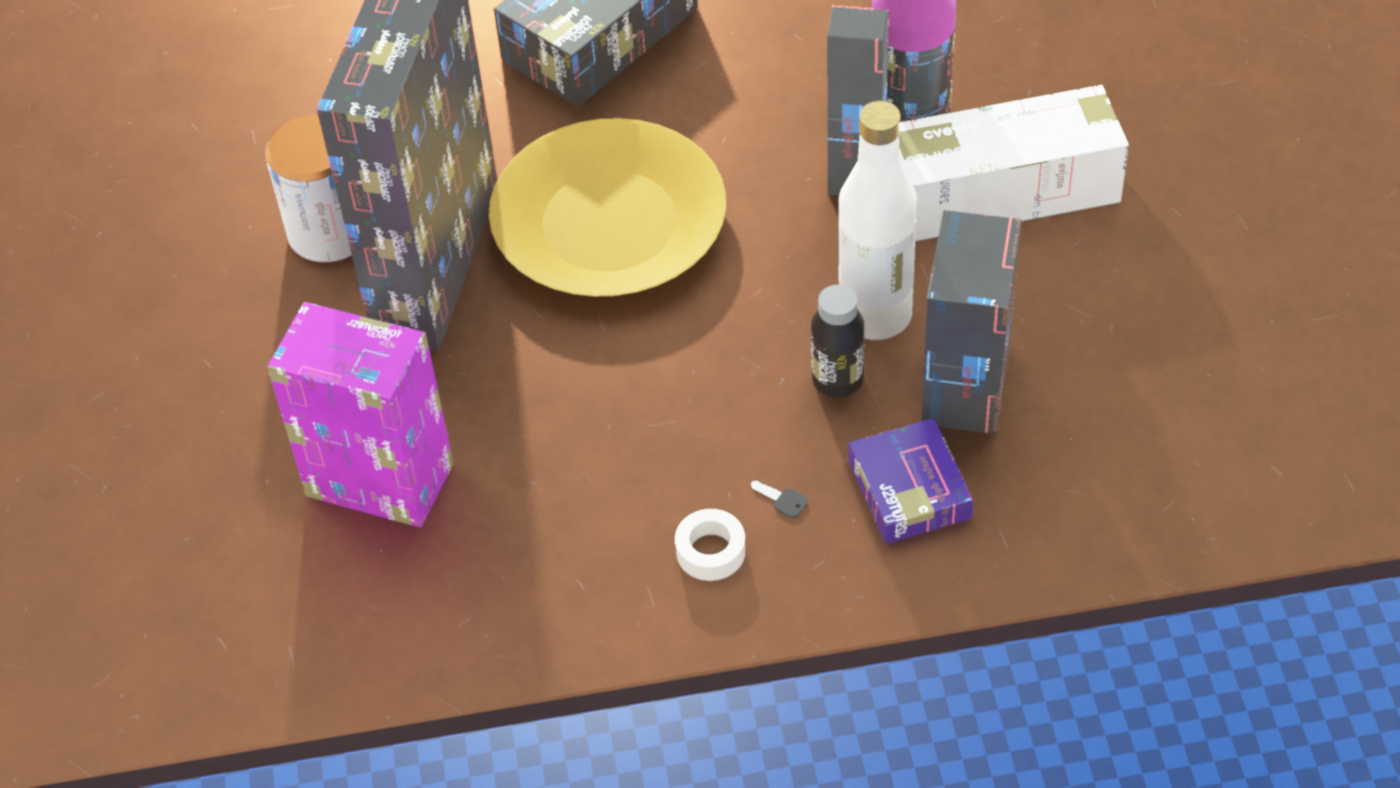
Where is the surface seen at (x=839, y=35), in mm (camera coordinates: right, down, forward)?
(111, -285, 1925)

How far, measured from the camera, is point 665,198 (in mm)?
2075

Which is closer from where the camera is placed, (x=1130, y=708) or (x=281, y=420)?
(x=281, y=420)

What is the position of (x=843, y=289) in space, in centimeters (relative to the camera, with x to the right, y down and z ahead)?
(11.2, -8.1, 188.3)

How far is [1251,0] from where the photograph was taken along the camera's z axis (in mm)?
2196

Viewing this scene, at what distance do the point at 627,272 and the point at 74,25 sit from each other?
0.614m

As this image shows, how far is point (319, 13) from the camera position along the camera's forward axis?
7.348ft

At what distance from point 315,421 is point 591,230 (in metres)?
0.353

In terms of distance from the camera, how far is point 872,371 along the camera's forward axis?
195.6cm

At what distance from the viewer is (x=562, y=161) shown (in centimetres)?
209.6

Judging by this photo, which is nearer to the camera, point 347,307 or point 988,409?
point 988,409

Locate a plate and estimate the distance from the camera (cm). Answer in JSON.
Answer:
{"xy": [607, 207], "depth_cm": 207.2}

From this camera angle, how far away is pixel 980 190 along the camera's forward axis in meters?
2.004

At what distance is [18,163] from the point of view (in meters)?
2.140

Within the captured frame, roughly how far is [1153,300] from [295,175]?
0.710 metres

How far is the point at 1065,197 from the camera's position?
6.674ft

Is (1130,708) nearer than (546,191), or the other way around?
(546,191)

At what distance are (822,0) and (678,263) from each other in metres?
0.354
